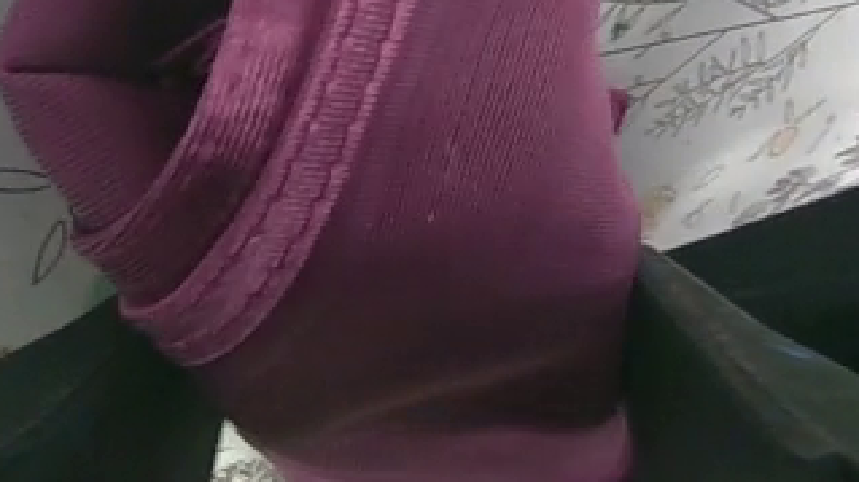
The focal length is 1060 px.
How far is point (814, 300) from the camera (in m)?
0.155
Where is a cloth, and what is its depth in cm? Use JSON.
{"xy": [297, 60], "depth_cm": 9.5}
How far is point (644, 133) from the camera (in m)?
0.205
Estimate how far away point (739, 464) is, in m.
0.088
